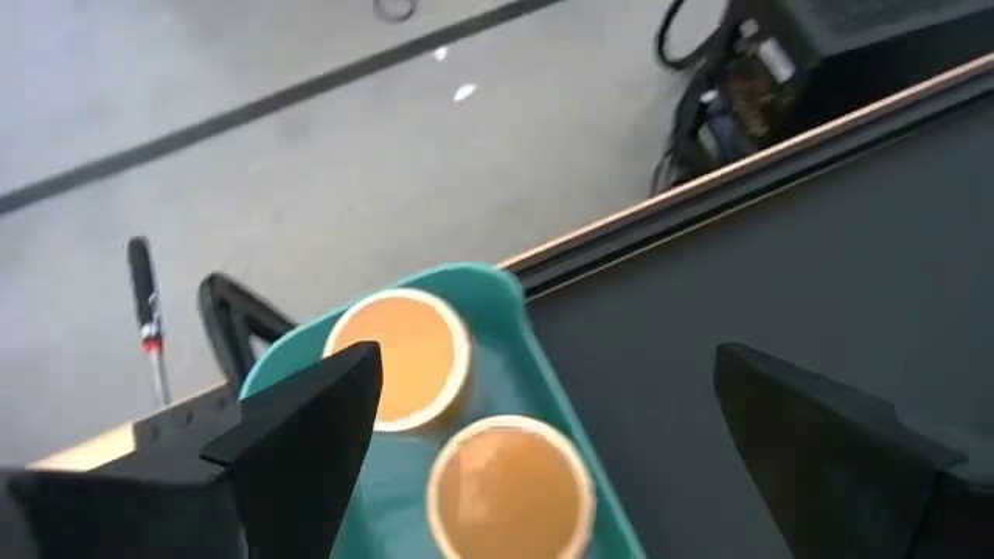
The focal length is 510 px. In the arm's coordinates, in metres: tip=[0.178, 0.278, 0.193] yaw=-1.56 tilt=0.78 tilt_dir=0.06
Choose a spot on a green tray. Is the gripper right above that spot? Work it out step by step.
Green tray: pixel (384, 533)
Spot straight below the gripper: (540, 432)
Error right in the picture ≈ -0.085 m
Error up in the picture ≈ -0.037 m
Picture right, in the arm's axes = (cos(yaw), sin(yaw)) = (cos(-1.56), sin(-1.56)) = (0.011, -1.000)
Picture up, in the arm's axes = (-sin(yaw), cos(yaw)) = (1.000, 0.011)
Move = error right · picture right + error up · picture up = -0.085 · (0.011, -1.000) + (-0.037) · (1.000, 0.011) = (-0.038, 0.085) m
New position = tip + move = (0.178, 0.278) + (-0.038, 0.085) = (0.140, 0.363) m
Distance to move = √((-0.038)² + 0.085²) = 0.093 m
Lined up (within 0.02 m)? 0.093 ≥ 0.02, so no
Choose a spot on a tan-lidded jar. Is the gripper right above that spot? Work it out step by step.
Tan-lidded jar: pixel (513, 494)
Spot straight below the gripper: (540, 432)
Error right in the picture ≈ -0.010 m
Error up in the picture ≈ -0.021 m
Picture right, in the arm's axes = (cos(yaw), sin(yaw)) = (cos(-1.56), sin(-1.56)) = (0.011, -1.000)
Picture up, in the arm's axes = (-sin(yaw), cos(yaw)) = (1.000, 0.011)
Move = error right · picture right + error up · picture up = -0.010 · (0.011, -1.000) + (-0.021) · (1.000, 0.011) = (-0.021, 0.010) m
New position = tip + move = (0.178, 0.278) + (-0.021, 0.010) = (0.157, 0.288) m
Distance to move = √((-0.021)² + 0.010²) = 0.023 m
Lined up (within 0.02 m)? 0.023 ≥ 0.02, so no
